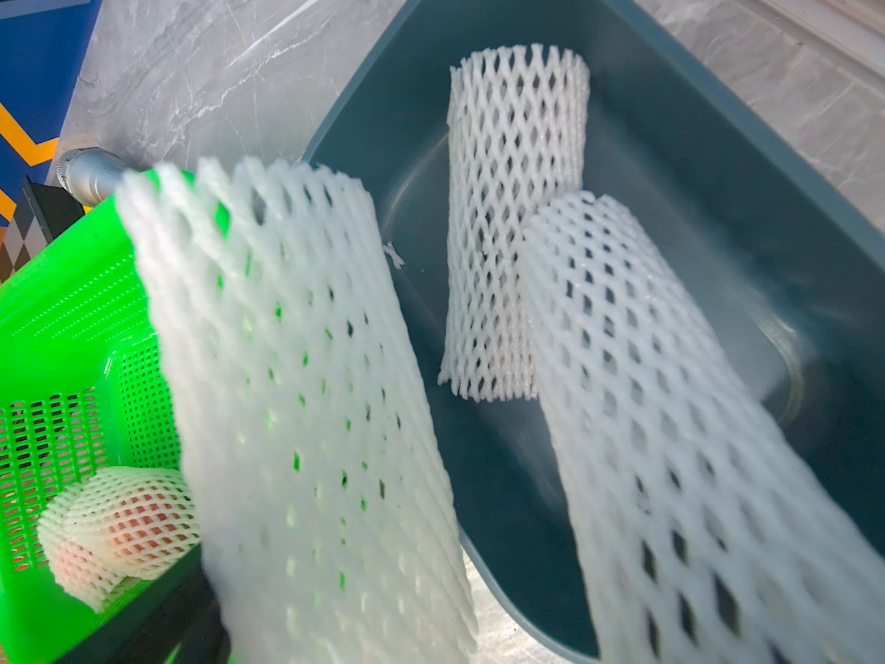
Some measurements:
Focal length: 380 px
Input: In the wrist view, how should the gripper be shifted to sit in line with the blue tub seen at (792, 189), in meters? Number only. Use signs: + is left and down.
Output: [-0.101, -0.069]
Input: sideways move needed to align with the netted apple seen at (133, 522), in meters? Number only. Use signs: + is left.
Output: 0.224
Input: How far does the hand have to reach forward to get level with the green basket seen at (27, 314), in meters? Number only.
Output: 0.192
Input: How far must the arm move sideways so the gripper is aligned with the green basket seen at (27, 314), in meters? Number only. Positive means left.
Output: 0.315
Input: Tell me whether the jaws would still fall short of the netted apple seen at (133, 522) once pushed 0.08 m along their axis. True or false?
Output: True
